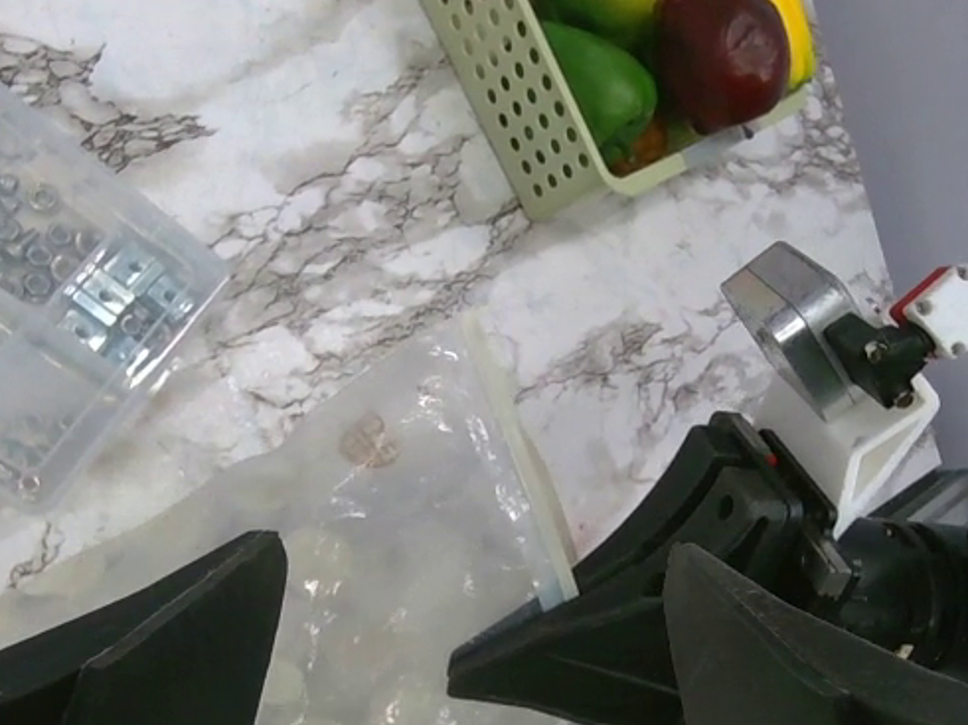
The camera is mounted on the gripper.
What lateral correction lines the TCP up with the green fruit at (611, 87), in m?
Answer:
Right: 0.07 meters
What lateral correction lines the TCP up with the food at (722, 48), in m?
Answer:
Right: 0.13 meters
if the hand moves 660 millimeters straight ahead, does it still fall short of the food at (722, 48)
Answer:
No
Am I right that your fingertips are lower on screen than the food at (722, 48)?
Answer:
Yes
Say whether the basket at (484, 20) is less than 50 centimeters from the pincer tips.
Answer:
Yes
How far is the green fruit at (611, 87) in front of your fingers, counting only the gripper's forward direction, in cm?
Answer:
34 centimeters
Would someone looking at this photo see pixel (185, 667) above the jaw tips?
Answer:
No
